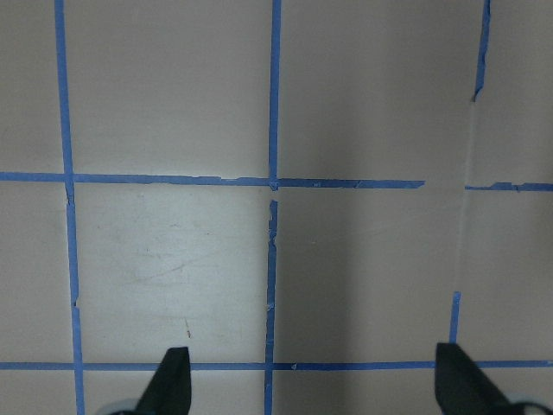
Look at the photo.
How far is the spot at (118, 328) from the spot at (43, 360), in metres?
My estimate is 0.104 metres.
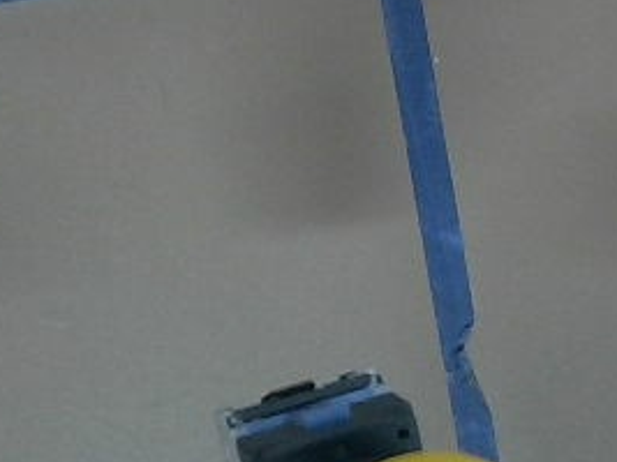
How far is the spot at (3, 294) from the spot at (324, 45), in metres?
My estimate is 0.099 metres.
